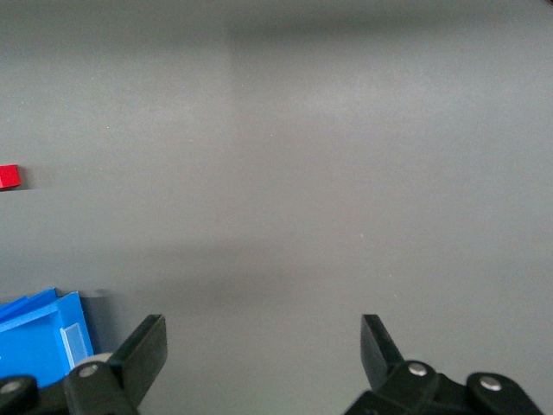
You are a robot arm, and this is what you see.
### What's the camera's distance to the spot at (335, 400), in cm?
62.2 centimeters

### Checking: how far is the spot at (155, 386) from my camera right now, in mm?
636 millimeters

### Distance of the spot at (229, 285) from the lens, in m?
0.591 meters

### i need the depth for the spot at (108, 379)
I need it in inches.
3.9 inches

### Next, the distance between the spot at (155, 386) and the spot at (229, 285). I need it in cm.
25.8 centimeters

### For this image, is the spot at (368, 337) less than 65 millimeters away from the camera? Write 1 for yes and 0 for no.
0

